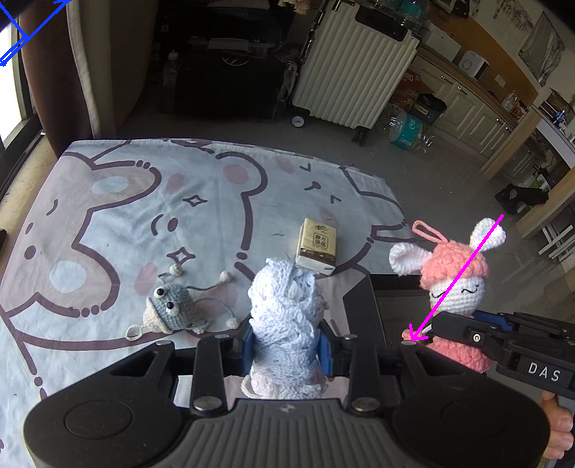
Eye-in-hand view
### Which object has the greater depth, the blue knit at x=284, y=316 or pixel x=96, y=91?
pixel x=96, y=91

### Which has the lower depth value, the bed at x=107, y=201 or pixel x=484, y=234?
pixel x=484, y=234

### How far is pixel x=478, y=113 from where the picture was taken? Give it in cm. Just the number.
132.4

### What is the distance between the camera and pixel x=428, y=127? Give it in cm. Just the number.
105.1

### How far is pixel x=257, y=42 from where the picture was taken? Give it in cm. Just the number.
63.5

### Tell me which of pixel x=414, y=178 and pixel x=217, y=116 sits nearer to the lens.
pixel x=217, y=116

